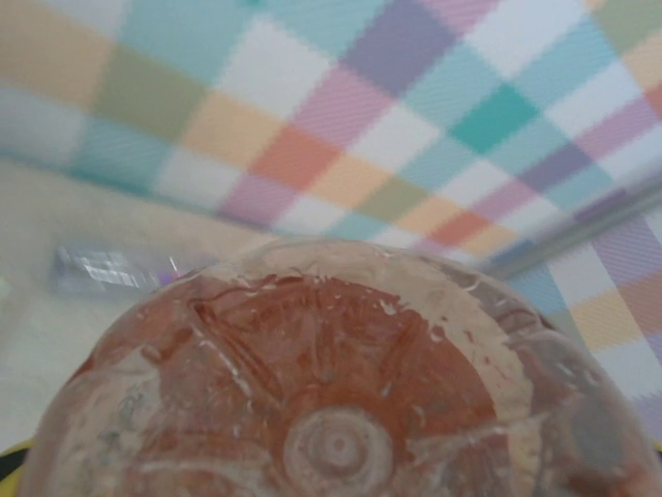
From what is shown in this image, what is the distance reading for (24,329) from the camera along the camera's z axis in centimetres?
34.1

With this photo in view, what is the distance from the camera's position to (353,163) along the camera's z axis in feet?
1.697

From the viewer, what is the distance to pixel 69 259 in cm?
39.3

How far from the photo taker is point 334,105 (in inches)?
17.10

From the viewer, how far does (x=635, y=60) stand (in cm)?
44.8

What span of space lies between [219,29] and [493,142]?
1.193 ft

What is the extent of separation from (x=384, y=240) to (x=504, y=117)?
276 mm

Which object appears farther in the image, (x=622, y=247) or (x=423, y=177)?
(x=622, y=247)

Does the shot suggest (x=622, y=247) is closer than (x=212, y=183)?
No

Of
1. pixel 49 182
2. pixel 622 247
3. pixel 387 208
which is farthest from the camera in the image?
pixel 622 247

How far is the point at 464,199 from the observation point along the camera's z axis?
630 mm

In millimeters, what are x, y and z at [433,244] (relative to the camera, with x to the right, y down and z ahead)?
(197, -9, 736)

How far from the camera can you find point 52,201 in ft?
1.344

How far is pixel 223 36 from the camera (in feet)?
1.156

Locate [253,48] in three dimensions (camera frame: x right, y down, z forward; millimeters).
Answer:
(-64, -183, 366)

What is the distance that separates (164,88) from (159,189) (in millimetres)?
147

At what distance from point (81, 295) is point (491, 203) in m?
0.581
